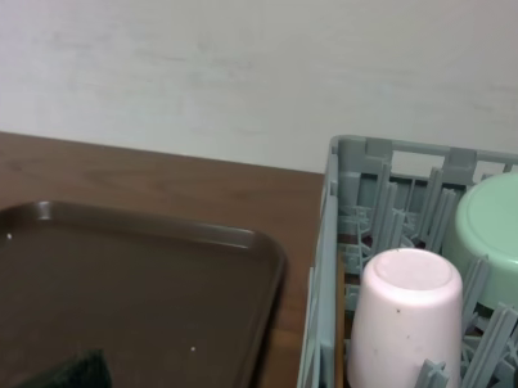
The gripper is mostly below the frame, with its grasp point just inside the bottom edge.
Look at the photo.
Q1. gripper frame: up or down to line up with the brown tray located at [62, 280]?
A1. The gripper should go down.

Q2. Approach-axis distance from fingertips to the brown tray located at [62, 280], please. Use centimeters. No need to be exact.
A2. Roughly 24 cm ahead of the tips.

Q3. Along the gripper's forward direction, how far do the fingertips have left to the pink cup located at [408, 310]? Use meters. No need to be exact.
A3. Close to 0.12 m.

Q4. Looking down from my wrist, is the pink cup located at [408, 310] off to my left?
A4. No.

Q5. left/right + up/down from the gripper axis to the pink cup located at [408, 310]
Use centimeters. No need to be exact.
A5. Go 5 cm to the right and 6 cm down.

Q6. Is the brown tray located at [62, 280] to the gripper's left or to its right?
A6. The answer is left.

